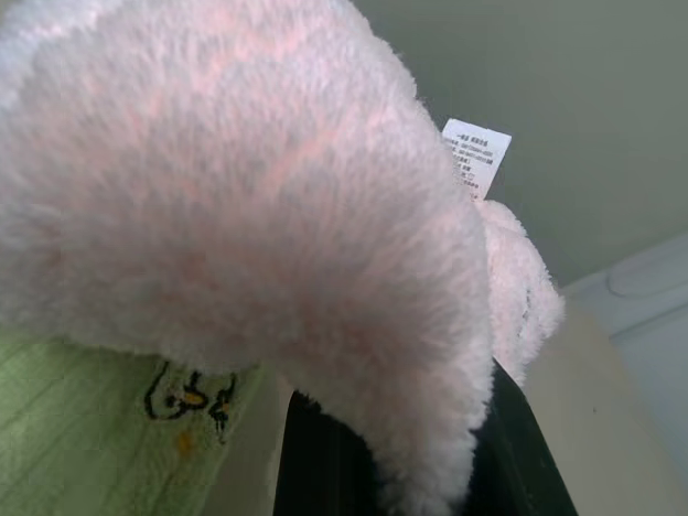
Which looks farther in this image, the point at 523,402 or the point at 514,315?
the point at 514,315

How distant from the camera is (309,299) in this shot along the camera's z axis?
0.06 m

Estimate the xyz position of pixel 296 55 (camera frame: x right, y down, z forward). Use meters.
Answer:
(-0.007, -0.029, 0.061)

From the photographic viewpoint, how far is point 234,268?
6.2 centimetres

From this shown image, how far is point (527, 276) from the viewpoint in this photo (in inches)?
4.91

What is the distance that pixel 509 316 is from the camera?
10.9 cm

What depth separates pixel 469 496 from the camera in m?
0.06

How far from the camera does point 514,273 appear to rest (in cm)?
11.5

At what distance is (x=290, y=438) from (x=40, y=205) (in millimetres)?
48

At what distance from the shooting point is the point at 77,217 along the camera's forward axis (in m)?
0.06

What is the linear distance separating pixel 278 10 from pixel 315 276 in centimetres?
3.9

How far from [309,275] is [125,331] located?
31 mm

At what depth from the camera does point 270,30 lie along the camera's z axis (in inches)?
2.41

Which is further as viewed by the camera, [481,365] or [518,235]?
[518,235]

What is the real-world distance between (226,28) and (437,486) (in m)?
0.07

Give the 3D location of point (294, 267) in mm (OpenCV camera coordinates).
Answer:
(-7, 1, 61)
